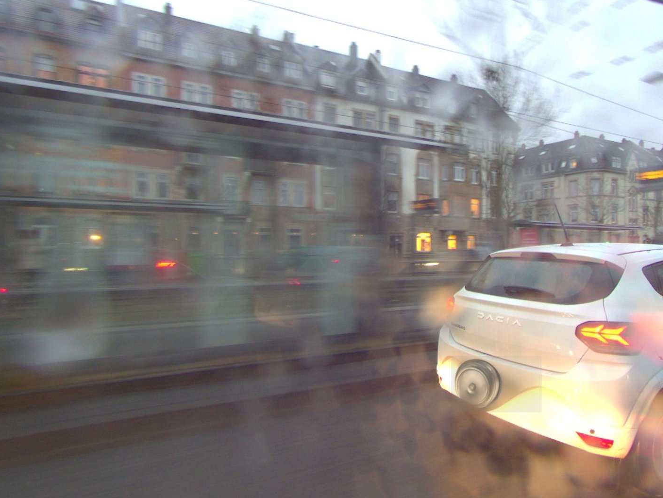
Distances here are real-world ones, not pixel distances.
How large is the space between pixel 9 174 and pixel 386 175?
3341cm

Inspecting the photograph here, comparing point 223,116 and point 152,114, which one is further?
point 223,116

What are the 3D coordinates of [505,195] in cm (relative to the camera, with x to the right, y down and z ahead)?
(285, -84, 744)

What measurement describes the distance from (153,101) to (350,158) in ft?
8.06

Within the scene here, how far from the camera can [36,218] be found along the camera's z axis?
161 inches

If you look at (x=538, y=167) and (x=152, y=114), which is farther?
(x=538, y=167)

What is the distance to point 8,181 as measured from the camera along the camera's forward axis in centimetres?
3103

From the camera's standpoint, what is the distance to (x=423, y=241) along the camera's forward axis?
154 feet

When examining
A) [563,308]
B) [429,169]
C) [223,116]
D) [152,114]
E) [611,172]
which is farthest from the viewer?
[611,172]

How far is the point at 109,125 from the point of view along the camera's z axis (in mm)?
5620

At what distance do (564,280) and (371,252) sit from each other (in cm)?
327

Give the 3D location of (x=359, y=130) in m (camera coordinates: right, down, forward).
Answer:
(0.35, -1.37, 5.53)

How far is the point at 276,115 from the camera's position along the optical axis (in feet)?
16.3

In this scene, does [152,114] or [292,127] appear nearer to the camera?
[152,114]

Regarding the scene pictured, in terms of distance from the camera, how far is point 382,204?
572cm

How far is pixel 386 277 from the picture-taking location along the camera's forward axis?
5.76 meters

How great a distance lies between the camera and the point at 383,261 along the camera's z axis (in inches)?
224

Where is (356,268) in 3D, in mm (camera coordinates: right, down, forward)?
(339, 242, 6077)

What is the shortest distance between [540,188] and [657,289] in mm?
70441

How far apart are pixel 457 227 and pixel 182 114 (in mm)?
46203

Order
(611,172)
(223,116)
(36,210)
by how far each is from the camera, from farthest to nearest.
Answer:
(611,172)
(223,116)
(36,210)

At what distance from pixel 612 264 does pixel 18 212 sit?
4.56 metres

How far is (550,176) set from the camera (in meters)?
64.9
